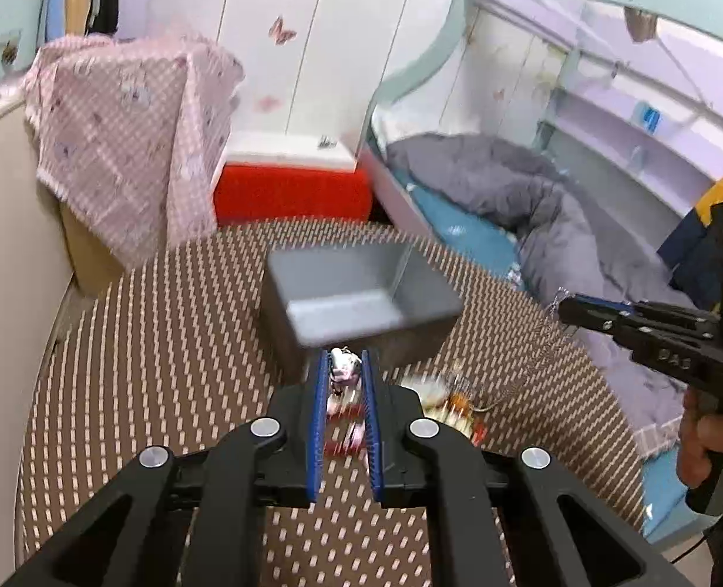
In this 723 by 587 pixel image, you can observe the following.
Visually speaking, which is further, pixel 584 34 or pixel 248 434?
pixel 584 34

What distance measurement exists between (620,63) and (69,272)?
274.0cm

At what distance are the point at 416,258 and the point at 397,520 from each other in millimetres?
225

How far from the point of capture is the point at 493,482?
0.066 metres

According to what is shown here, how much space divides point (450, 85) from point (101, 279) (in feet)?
5.931

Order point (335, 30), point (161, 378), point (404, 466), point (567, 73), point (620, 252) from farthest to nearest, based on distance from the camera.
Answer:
point (567, 73) → point (335, 30) → point (620, 252) → point (161, 378) → point (404, 466)

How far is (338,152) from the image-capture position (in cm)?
151.6

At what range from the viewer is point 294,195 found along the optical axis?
1441 mm

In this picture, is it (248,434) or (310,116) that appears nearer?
(248,434)

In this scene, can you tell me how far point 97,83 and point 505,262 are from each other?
1.288 meters

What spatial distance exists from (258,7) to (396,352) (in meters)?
1.562

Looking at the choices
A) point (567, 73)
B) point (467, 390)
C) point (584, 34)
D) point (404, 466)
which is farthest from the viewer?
point (567, 73)

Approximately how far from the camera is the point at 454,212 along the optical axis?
1.250 meters

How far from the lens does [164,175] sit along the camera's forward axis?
82.3 cm

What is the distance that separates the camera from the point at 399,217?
4.556 ft

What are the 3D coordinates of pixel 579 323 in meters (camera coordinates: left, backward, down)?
(-0.143, -0.207, 0.021)

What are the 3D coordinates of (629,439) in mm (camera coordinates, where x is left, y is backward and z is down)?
(-296, -294, 165)

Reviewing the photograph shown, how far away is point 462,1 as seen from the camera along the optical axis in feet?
4.198

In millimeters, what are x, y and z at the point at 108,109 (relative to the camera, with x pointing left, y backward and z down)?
(642, -668, -460)

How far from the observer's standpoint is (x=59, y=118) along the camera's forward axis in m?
0.614

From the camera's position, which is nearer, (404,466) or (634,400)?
(404,466)

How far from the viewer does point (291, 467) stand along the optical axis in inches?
2.70

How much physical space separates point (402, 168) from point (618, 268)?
935mm
